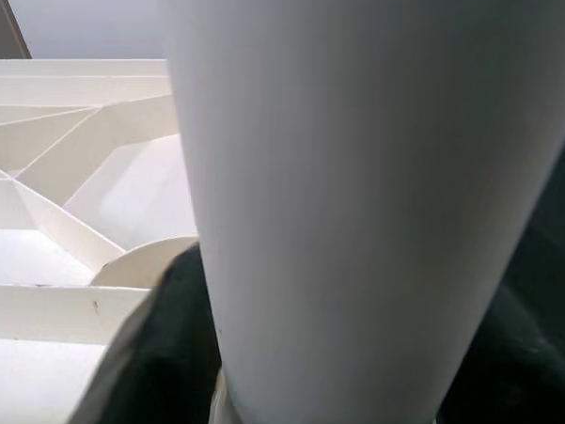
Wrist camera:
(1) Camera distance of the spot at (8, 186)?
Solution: 199mm.
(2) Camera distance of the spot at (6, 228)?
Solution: 203mm.
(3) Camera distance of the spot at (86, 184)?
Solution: 249mm.
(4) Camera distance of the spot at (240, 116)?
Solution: 46mm.
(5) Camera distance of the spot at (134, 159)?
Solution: 292mm.
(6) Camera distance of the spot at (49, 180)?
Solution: 228mm.
